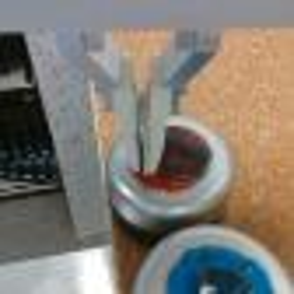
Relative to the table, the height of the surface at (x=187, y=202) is 35mm.
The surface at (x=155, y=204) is 35mm above the table.
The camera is 188mm above the table.
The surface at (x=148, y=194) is 37mm above the table.
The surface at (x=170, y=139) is 42mm above the table.
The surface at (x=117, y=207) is 22mm above the table.
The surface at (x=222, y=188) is 35mm above the table.
